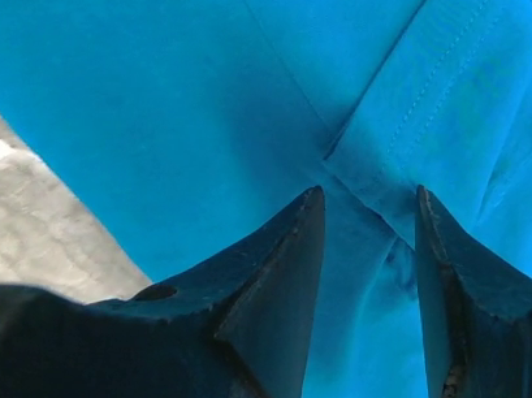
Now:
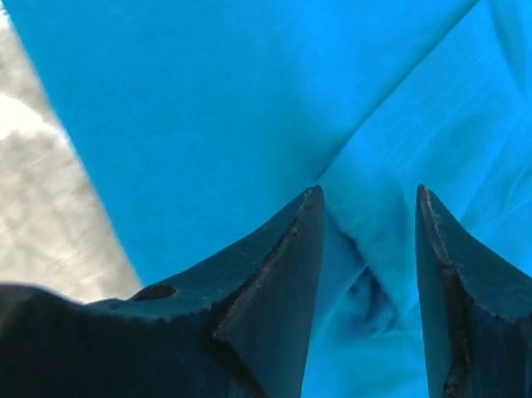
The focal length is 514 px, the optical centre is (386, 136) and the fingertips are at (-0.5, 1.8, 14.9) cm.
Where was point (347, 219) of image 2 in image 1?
[369, 194]
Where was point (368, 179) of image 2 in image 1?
[385, 146]
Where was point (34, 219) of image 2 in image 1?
[33, 250]
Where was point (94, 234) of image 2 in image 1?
[101, 253]
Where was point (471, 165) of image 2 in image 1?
[496, 109]
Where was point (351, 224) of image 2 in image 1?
[374, 199]
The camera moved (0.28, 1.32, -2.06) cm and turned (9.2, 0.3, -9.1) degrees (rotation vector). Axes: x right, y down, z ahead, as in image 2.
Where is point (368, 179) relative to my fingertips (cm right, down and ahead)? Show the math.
Match in image 1: (385, 146)
Lens distortion: small
Without the rotation = (385, 146) rotated by (-9.2, -0.3, 9.1) degrees = (374, 229)
Shift in y = 229 − 179 = 50 px
Pixels from centre = 229 − 136 = 93 px
Depth = (focal length × move down − pixels from centre × move ahead) ÷ shift = (514 × 1.32 − 93 × (-2.06)) ÷ 50 = (678.48 − (-191.58)) ÷ 50 = 870.06 ÷ 50 = 17.4 cm
Right of the camera = (x − centre x) × depth ÷ focal length = (368 − 386) × 17.4 ÷ 514 = -0.6 cm
Down from the camera = (y − centre y) × depth ÷ focal length = (179 − 136) × 17.4 ÷ 514 = 1.5 cm
Offset = (right, down, depth) − fingertips = (-0.6, 1.5, 17.4) − (-0.5, 1.8, 14.9) = (-0.1, -0.3, 2.5) cm
Between the fingers? no
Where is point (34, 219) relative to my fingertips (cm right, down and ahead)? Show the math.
Match in image 1: (33, 250)
Lens distortion: small
Without the rotation = (33, 250) rotated by (-9.2, -0.3, 9.1) degrees = (-7, 279)
Shift in y = 279 − 219 = 60 px
Pixels from centre = 279 − 136 = 143 px
Depth = (focal length × move down − pixels from centre × move ahead) ÷ shift = (514 × 1.32 − 143 × (-2.06)) ÷ 60 = (678.48 − (-294.58)) ÷ 60 = 973.06 ÷ 60 = 16.2 cm
Right of the camera ≈ -11.3 cm
Down from the camera ≈ 2.6 cm
Offset = (right, down, depth) − fingertips = (-11.3, 2.6, 16.2) − (-0.5, 1.8, 14.9) = (-10.8, 0.8, 1.3) cm
Between the fingers? no
